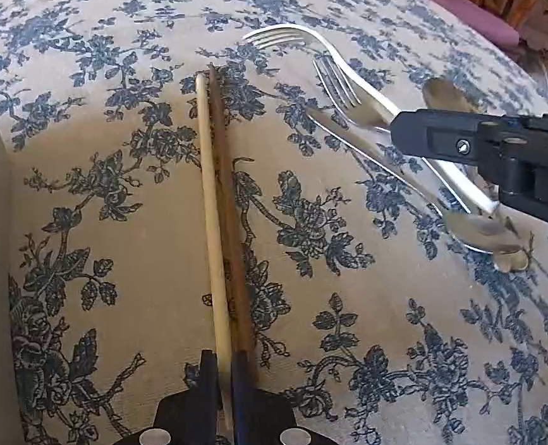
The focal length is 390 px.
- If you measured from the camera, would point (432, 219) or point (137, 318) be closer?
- Point (137, 318).
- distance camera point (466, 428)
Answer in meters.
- 0.127 m.
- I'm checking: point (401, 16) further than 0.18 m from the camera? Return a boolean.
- True
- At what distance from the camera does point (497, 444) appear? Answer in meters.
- 0.123 m.
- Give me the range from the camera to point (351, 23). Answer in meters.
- 0.351 m.
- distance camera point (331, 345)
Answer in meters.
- 0.140 m.
